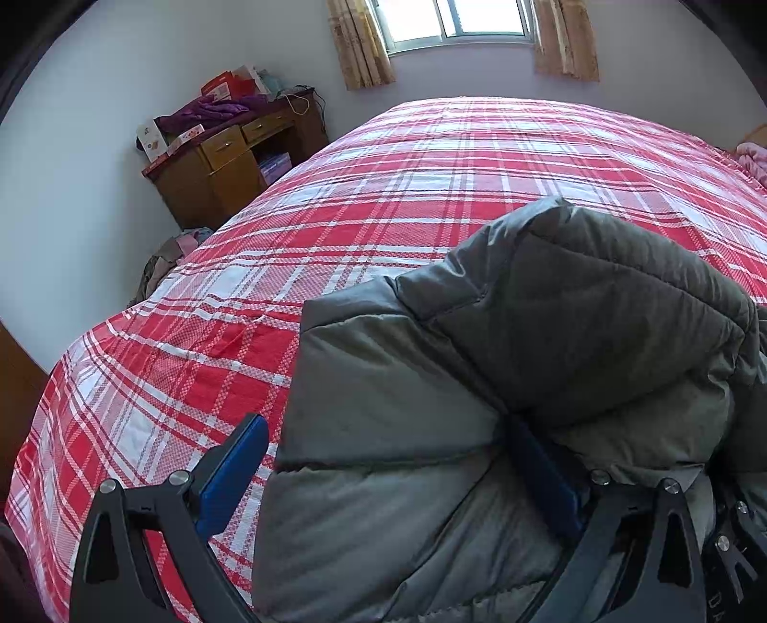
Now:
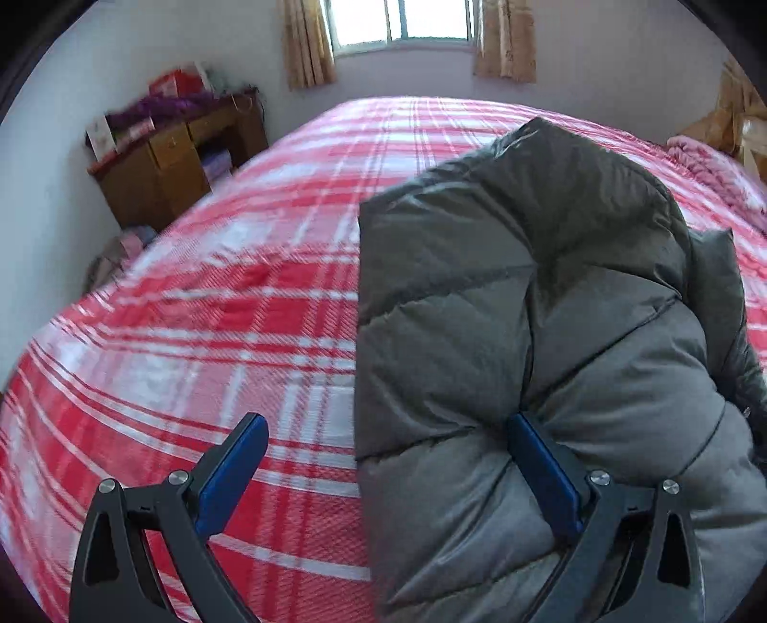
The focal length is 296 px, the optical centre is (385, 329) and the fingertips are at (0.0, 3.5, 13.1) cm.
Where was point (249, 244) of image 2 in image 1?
[237, 294]
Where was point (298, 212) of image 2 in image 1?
[297, 252]
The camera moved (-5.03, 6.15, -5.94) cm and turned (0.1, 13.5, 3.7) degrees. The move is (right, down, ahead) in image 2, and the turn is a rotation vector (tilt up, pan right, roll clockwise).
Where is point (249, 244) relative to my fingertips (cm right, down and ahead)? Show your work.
Match in image 1: (237, 294)
Lens distortion: significant, but it mostly cancels in the depth
Without the rotation = (237, 294) rotated by (-0.1, -13.5, -3.7) degrees = (134, 302)
Parallax in x = 134 - 249 = -115 px
Pixels from centre = 134 - 385 = -251 px
Depth = (focal length * move right - pixels from centre * move ahead) / parallax = (296 * (-5.03) - (-251) * (-5.94)) / (-115) = (-1488.88 - 1490.94) / (-115) = -2979.82 / (-115) = 25.9 cm
Right of the camera ≈ -13.3 cm
Down from the camera ≈ -8.3 cm
Offset = (right, down, depth) - fingertips = (-13.3, -8.3, 25.9) - (0.0, 3.5, 13.1) = (-13.3, -11.8, 12.8) cm
Between the fingers? no
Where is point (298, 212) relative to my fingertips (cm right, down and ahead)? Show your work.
Match in image 1: (297, 252)
Lens distortion: small
Without the rotation = (297, 252) rotated by (-0.1, -13.5, -3.7) degrees = (208, 253)
Parallax in x = 208 - 298 = -90 px
Pixels from centre = 208 - 385 = -177 px
Depth = (focal length * move right - pixels from centre * move ahead) / parallax = (296 * (-5.03) - (-177) * (-5.94)) / (-90) = (-1488.88 - 1051.38) / (-90) = -2540.26 / (-90) = 28.2 cm
Right of the camera ≈ -9.1 cm
Down from the camera ≈ -12.2 cm
Offset = (right, down, depth) - fingertips = (-9.1, -12.2, 28.2) - (0.0, 3.5, 13.1) = (-9.1, -15.7, 15.1) cm
Between the fingers? no
